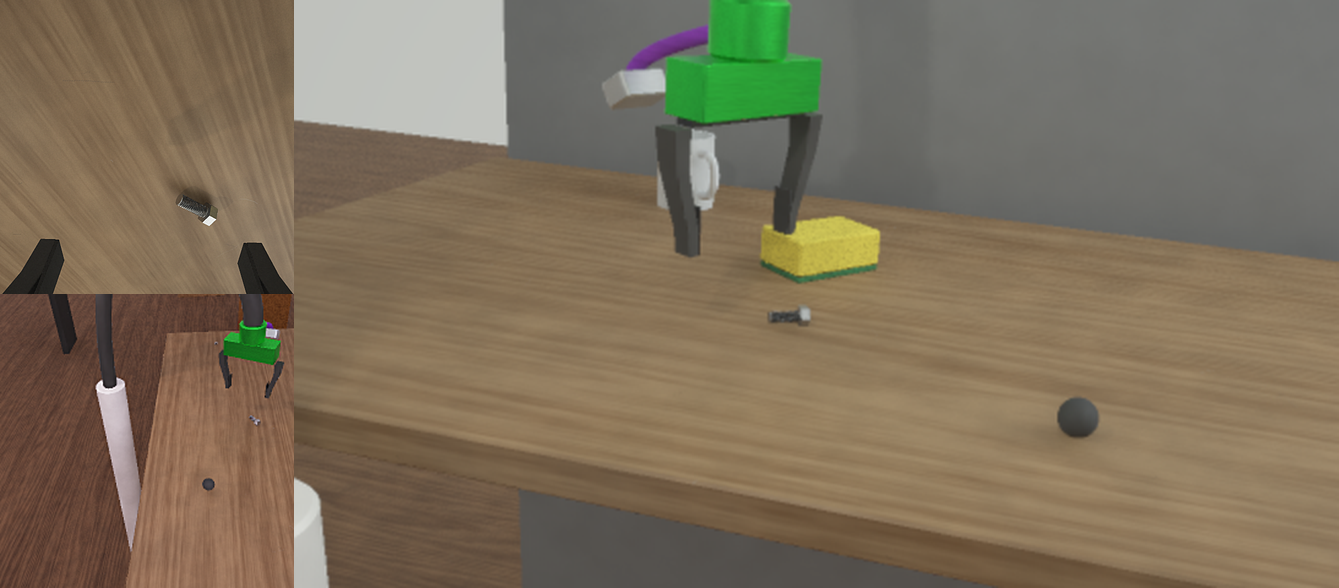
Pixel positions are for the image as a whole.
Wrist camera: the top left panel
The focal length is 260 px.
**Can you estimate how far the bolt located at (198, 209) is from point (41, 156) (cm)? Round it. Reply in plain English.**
The straight-line distance between point (41, 156) and the bolt located at (198, 209) is 13 cm.

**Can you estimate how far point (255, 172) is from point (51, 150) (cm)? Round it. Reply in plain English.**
The straight-line distance between point (51, 150) and point (255, 172) is 16 cm.

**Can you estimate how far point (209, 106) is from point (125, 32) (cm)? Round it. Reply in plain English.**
The straight-line distance between point (125, 32) and point (209, 106) is 7 cm.

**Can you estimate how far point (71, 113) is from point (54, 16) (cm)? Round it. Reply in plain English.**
The straight-line distance between point (54, 16) and point (71, 113) is 6 cm.

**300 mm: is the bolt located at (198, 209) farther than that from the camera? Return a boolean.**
false

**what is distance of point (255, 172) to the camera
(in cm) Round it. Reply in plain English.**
In this image, the depth of point (255, 172) is roughly 20 cm.

